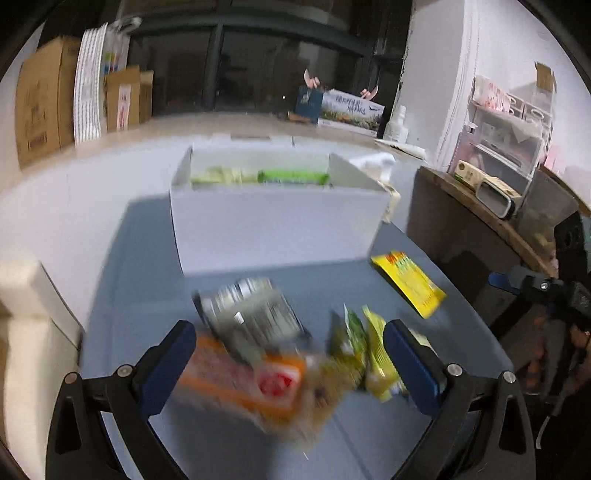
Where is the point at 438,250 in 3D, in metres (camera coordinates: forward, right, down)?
(1.101, 0.839, -0.028)

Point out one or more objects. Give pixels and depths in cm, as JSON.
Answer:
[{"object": "yellow packet", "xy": [410, 284], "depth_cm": 31.4}, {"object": "blue-grey table", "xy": [332, 284], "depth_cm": 31.1}, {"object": "green bar", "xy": [292, 177], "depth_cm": 42.9}, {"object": "wooden side table", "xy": [477, 207], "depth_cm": 47.2}, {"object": "orange packet", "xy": [244, 388], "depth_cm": 15.9}, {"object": "white box", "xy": [273, 229], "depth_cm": 27.5}]

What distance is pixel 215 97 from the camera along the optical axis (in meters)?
0.76

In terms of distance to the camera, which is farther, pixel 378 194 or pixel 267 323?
pixel 378 194

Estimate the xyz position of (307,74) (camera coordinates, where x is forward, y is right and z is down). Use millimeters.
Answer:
(761, 72, -792)

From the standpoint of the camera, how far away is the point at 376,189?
0.32 meters

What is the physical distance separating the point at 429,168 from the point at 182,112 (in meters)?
1.00

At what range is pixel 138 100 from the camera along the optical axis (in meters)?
0.47

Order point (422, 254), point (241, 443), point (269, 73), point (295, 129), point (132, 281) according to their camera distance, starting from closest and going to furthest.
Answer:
point (241, 443) → point (132, 281) → point (422, 254) → point (295, 129) → point (269, 73)

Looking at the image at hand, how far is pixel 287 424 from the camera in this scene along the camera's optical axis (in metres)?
0.14

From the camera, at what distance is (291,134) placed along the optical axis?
1.626ft

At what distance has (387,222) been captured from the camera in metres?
0.48

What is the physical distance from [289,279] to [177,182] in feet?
0.64

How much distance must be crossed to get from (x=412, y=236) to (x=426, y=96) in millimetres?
608

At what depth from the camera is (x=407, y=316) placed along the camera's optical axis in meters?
0.28

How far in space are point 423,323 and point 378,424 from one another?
166 millimetres

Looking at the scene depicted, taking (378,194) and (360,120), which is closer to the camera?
(378,194)

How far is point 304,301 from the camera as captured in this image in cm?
28.0
